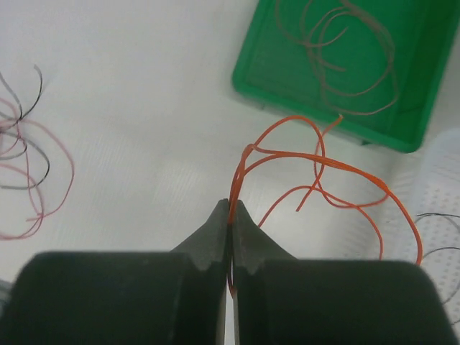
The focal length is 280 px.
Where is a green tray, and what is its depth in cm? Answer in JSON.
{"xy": [267, 65], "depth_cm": 39.6}
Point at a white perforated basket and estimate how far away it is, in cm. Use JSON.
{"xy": [439, 188], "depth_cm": 39.8}
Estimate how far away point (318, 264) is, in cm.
3.3
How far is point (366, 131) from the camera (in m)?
0.342
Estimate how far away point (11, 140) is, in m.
0.373
